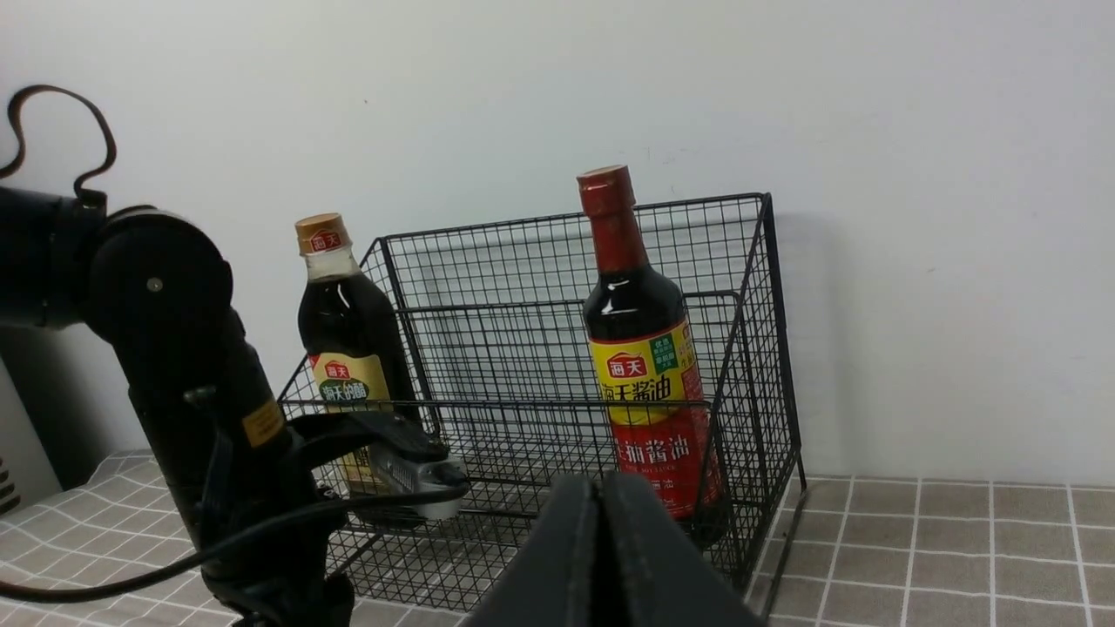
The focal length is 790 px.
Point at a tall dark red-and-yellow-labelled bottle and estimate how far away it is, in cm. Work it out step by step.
Position in the image: (637, 320)
Edge pixels: (596, 371), (693, 348)
Size in pixels = √((693 − 596)² + (371 − 348)²) = 100 px
True size ≈ 6.4 cm
Distance = focal length × true size / size in pixels = 790 × 6.4 / 100 = 50.6 cm
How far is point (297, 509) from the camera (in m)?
0.39
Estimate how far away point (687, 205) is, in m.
0.61
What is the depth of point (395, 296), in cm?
76.1
